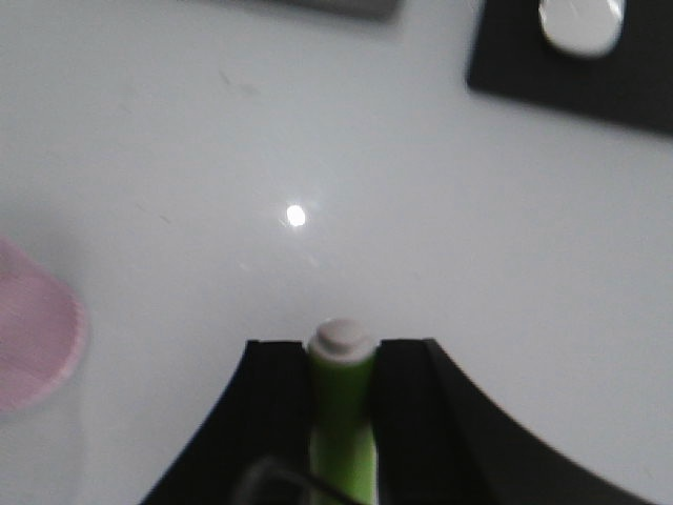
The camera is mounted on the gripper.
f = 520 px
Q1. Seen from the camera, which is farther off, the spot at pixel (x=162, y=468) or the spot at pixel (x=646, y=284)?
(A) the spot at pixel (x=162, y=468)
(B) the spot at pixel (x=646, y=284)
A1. B

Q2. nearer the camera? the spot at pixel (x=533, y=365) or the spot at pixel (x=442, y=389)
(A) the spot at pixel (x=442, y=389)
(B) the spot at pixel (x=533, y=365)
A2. A

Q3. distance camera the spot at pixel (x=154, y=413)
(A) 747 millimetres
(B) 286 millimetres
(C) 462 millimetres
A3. B

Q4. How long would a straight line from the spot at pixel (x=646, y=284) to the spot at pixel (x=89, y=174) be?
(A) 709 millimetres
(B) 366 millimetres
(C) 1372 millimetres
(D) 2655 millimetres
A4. B

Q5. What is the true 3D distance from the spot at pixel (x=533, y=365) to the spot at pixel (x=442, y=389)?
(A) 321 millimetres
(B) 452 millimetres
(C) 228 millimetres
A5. C

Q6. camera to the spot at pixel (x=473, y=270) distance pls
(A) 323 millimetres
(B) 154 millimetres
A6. A

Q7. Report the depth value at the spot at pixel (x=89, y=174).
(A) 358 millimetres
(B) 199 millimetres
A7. A

